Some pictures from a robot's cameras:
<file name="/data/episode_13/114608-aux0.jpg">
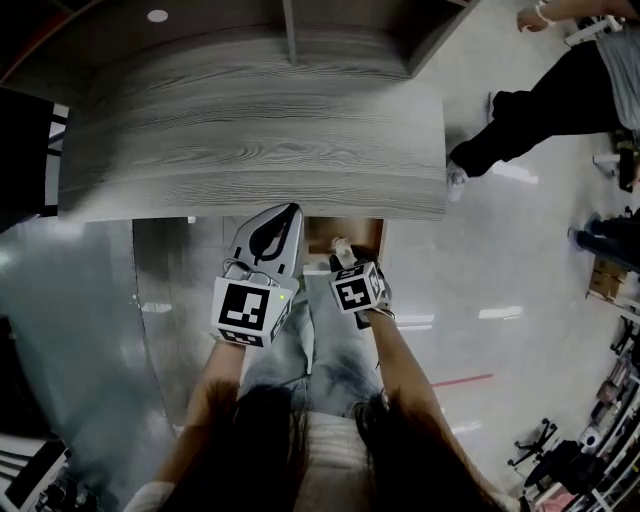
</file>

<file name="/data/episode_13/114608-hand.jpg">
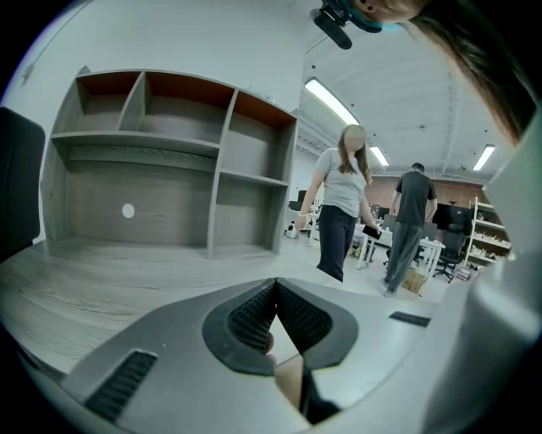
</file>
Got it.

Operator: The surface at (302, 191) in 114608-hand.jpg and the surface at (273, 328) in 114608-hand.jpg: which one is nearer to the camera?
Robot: The surface at (273, 328) in 114608-hand.jpg
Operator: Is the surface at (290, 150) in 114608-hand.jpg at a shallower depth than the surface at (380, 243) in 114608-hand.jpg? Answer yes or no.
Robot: Yes
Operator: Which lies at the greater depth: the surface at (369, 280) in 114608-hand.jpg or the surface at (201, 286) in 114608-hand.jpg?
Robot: The surface at (369, 280) in 114608-hand.jpg
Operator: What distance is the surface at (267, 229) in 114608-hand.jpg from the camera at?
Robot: 0.578 m
